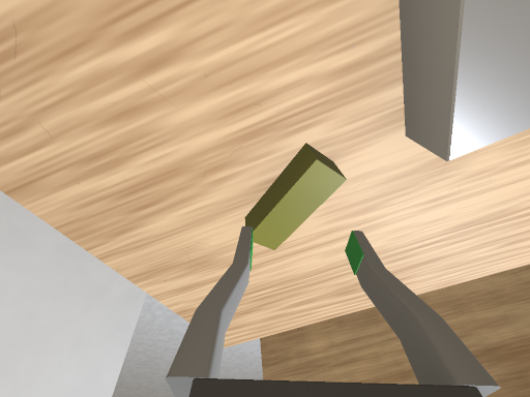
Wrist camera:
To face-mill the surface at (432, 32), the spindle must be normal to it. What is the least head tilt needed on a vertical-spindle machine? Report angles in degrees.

90°

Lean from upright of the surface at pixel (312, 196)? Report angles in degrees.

90°

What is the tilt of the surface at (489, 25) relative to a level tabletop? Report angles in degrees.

0°

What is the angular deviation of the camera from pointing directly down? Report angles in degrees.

38°

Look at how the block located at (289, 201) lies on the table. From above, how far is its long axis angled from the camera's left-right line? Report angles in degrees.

55°

